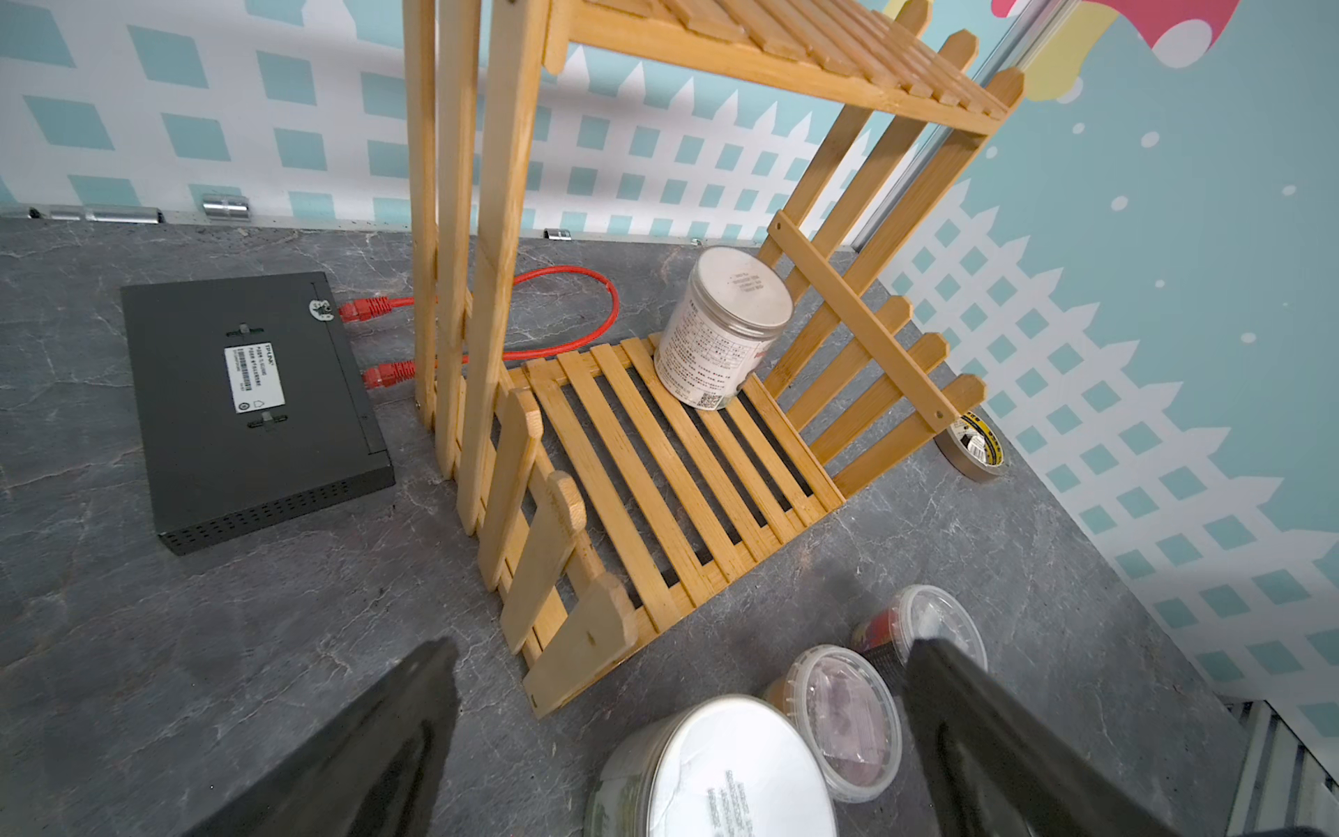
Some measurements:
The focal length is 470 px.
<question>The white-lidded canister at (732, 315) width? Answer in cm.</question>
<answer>7.7 cm</answer>
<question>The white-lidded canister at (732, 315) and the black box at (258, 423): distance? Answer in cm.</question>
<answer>29.2 cm</answer>
